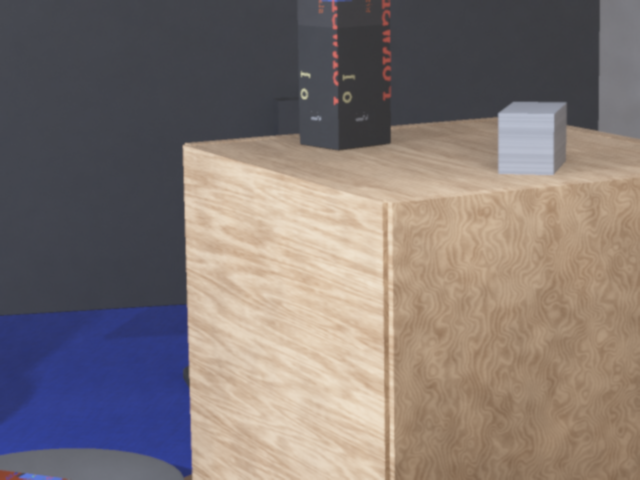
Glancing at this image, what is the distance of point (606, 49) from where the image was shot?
423.9 cm

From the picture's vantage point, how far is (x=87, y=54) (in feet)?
5.843

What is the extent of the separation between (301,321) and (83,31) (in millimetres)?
634

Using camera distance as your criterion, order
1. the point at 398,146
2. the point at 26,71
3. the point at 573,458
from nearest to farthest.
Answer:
the point at 573,458 < the point at 398,146 < the point at 26,71

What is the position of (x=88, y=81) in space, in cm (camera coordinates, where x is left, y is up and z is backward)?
(21.0, 14.4, -178.5)

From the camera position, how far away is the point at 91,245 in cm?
181.3

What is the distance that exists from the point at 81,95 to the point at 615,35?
2.597 metres

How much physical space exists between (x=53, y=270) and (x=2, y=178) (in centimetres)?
9.7

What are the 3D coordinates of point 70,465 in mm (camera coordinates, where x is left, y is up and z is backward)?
(203, -183, -1600)

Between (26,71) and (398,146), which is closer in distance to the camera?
(398,146)

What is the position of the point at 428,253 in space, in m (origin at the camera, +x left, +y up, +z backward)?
(-0.062, -0.008, -1.130)

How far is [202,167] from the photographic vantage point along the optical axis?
133.9 cm

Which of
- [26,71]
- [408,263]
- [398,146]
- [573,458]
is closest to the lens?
[408,263]

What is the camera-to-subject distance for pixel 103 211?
1.810 m

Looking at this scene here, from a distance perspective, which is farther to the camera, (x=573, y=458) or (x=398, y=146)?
(x=398, y=146)

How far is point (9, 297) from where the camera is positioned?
71.08 inches

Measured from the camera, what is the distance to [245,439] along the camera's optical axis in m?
1.320

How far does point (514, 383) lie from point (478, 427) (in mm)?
34

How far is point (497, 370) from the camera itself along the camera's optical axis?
1.165 meters

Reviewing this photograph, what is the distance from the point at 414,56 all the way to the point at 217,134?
7.87 inches

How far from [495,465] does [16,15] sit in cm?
77.3

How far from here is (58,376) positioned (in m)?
1.940
